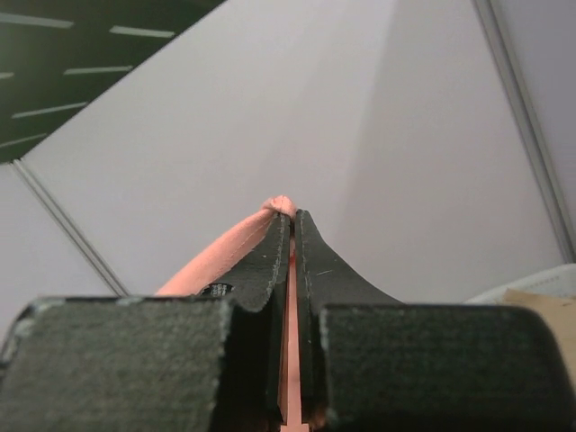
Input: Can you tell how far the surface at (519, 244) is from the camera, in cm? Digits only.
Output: 80.2
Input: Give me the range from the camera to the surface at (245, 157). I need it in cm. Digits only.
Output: 83.3
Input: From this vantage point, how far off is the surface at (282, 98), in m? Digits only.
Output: 0.779
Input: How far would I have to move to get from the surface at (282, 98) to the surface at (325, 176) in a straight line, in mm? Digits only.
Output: 212
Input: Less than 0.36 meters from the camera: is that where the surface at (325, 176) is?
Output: no
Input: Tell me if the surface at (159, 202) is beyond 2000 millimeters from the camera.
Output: no
